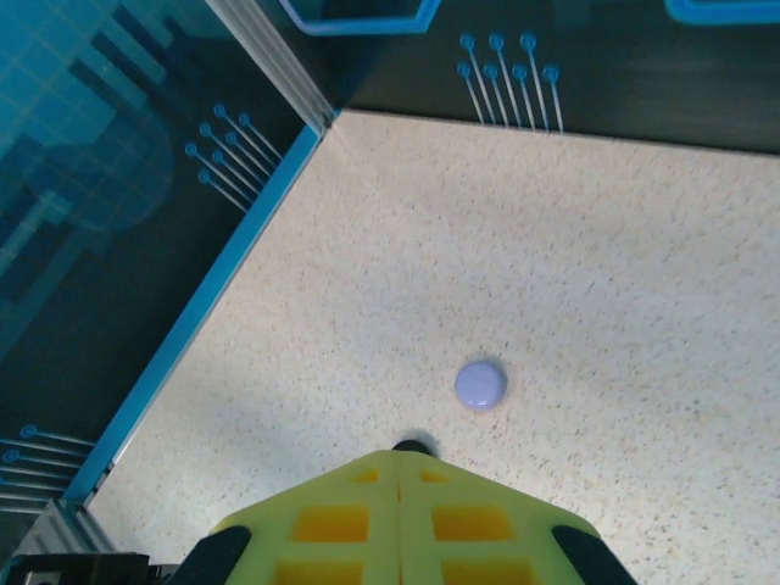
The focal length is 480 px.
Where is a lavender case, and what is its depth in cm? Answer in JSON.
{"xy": [480, 385], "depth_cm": 46.1}
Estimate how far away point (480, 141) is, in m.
0.625
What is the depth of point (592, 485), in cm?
40.0
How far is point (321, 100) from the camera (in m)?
0.801
